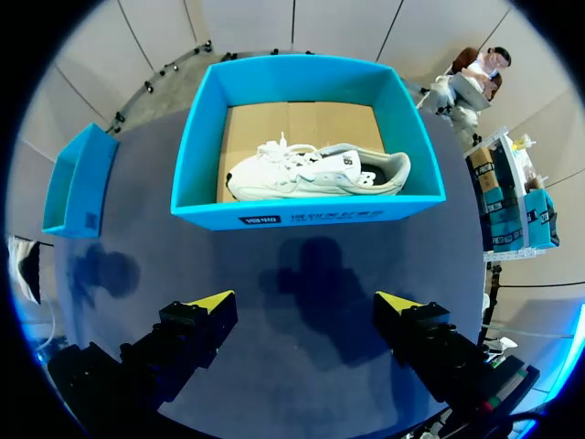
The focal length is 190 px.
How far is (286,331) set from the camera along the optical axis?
12.18 inches

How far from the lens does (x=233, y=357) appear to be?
11.44 inches

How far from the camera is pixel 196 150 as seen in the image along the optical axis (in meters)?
0.244

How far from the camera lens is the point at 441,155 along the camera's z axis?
40.6 cm

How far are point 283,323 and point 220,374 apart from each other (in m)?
0.193

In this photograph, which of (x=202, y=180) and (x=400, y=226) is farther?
(x=400, y=226)

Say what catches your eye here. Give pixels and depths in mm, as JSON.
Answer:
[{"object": "white shoe", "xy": [311, 174], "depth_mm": 250}]

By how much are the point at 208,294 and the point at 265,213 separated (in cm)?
20.8

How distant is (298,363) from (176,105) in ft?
6.752

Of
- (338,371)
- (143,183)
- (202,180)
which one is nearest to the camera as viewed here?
(202,180)

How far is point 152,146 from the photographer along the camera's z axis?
35.0cm

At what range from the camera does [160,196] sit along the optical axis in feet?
1.092

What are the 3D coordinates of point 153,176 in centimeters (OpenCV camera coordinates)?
(-36.0, -11.5, 33.8)

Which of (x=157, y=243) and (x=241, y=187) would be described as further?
(x=157, y=243)

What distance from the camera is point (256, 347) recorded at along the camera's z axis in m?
0.299

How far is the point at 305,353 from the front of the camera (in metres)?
0.304

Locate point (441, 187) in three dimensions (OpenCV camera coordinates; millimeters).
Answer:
(201, -56, 231)

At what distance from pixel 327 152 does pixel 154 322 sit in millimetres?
487
